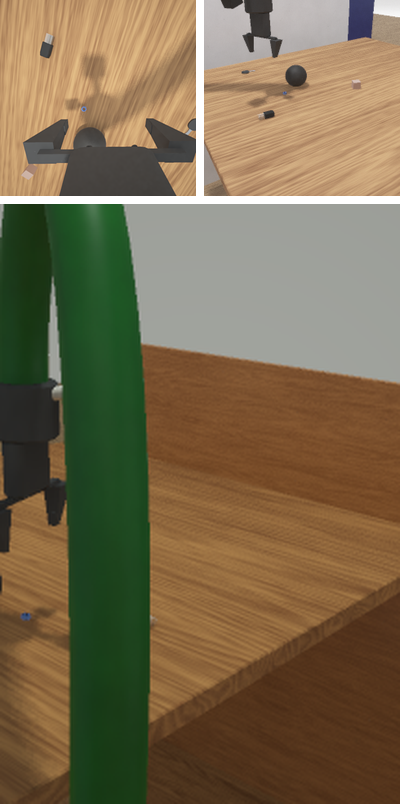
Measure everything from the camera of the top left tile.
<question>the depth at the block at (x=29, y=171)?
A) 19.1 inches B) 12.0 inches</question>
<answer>B) 12.0 inches</answer>
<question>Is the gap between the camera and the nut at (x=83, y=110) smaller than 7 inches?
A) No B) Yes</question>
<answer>A) No</answer>
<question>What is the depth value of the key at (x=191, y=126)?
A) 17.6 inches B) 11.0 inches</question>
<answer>B) 11.0 inches</answer>
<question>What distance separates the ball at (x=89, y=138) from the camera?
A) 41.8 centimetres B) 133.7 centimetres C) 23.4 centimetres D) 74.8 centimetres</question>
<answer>C) 23.4 centimetres</answer>
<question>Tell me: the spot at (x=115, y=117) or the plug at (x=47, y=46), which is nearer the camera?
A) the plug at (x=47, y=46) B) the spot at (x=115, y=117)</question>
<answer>A) the plug at (x=47, y=46)</answer>
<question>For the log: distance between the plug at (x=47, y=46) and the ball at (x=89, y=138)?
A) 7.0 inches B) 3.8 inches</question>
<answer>A) 7.0 inches</answer>
